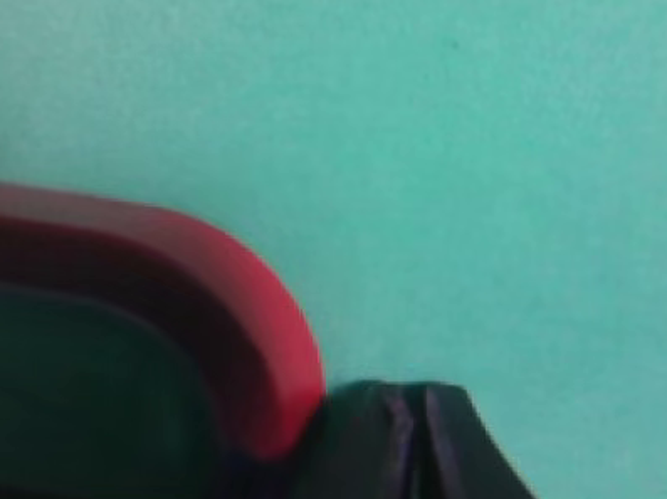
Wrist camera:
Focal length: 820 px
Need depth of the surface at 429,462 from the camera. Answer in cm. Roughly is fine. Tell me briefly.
Its depth is about 9 cm.
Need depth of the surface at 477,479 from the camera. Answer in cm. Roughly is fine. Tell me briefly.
Its depth is about 9 cm.
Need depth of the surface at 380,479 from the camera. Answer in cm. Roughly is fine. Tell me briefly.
Its depth is about 9 cm.
